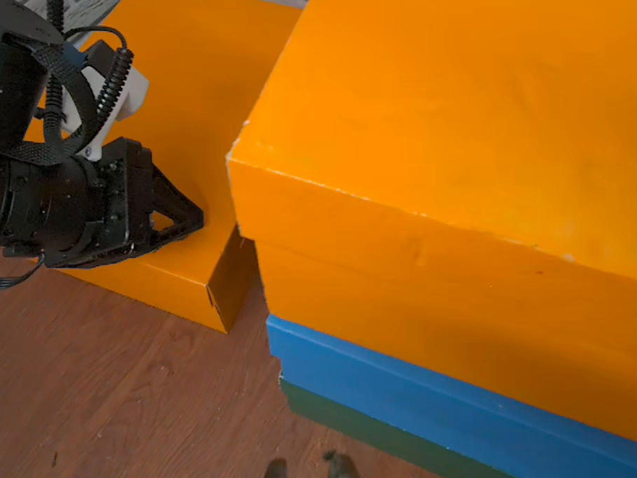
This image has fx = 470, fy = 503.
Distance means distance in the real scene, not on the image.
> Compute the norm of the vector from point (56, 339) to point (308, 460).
27.4cm.
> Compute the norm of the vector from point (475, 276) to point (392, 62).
6.8cm.
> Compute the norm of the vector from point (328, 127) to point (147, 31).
49.4cm.
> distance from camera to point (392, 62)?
15.1cm.
